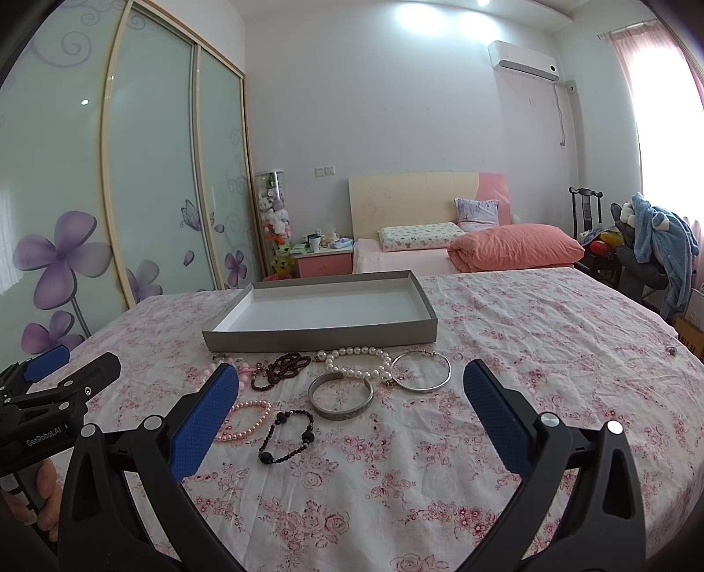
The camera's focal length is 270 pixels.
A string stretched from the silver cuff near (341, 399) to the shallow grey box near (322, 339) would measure 9.4cm.
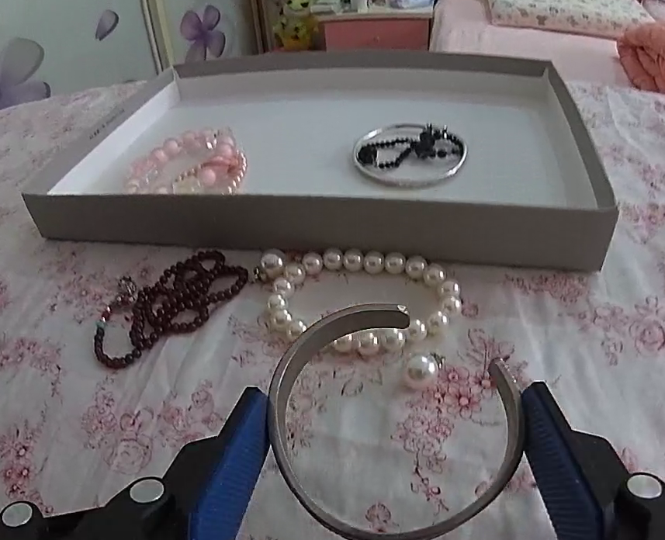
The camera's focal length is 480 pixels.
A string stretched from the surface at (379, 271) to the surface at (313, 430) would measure 8.0cm.
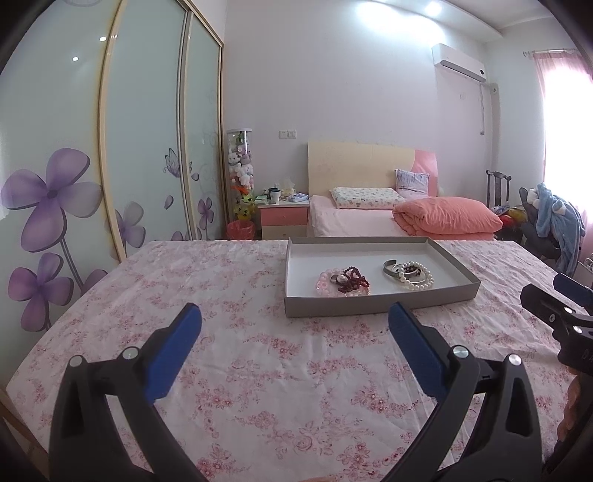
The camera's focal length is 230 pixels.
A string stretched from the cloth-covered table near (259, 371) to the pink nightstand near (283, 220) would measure 190.9cm.
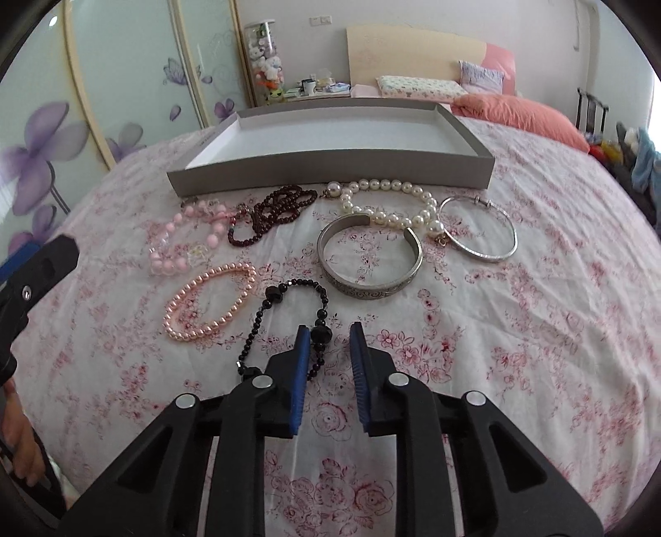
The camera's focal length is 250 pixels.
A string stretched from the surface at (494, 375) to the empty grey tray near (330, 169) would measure 19.4cm.
